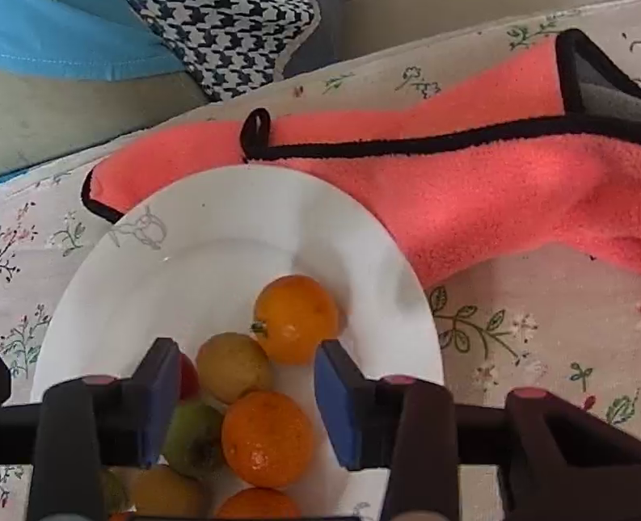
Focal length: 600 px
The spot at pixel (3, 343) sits 337 mm from the camera.
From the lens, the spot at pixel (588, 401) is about 188 mm away.
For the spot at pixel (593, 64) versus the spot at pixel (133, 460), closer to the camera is the spot at pixel (133, 460).
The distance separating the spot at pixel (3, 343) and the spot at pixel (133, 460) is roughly 296 mm.
